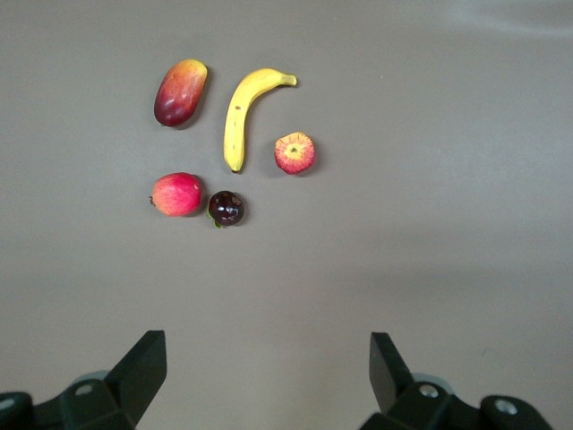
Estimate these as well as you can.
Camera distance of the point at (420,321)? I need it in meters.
0.632 m
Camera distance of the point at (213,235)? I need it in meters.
0.634 m
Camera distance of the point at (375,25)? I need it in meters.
0.594 m
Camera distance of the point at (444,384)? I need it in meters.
0.641 m
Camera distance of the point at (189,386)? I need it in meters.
0.662 m
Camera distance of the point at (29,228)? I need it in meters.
0.646 m
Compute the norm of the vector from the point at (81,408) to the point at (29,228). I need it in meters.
0.699 m
